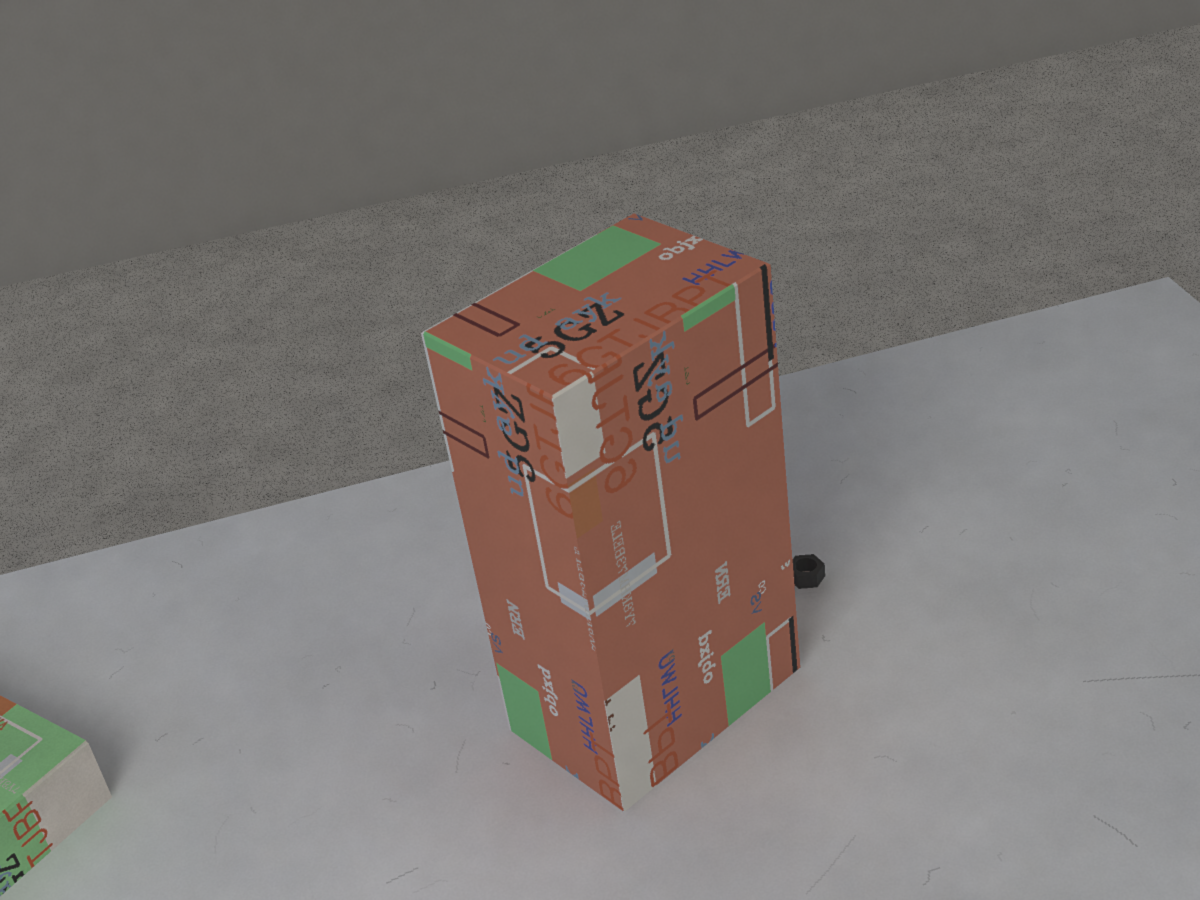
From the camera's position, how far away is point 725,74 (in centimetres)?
294.0

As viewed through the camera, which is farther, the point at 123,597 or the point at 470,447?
the point at 123,597

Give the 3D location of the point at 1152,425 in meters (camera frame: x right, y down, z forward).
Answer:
(0.238, -0.011, 0.695)

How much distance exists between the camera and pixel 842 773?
21.95 inches

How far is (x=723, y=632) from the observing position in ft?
1.828

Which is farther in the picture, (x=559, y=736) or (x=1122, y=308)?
(x=1122, y=308)

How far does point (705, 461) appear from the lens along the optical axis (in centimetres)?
51.5

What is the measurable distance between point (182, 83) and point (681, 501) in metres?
2.408

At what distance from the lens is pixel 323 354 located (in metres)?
2.511

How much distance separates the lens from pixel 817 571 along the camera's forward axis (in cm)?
63.5

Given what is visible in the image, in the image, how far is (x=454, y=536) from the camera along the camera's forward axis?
69.4 cm

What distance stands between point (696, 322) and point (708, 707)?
5.99 inches

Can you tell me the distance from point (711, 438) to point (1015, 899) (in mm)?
173

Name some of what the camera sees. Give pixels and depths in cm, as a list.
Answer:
- box [624, 497]: 49.3 cm

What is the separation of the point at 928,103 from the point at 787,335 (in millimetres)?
817

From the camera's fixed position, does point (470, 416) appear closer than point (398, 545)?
Yes

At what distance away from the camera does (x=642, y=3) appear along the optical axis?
2.830 metres

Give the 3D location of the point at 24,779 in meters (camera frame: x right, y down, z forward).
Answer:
(-0.201, 0.115, 0.564)
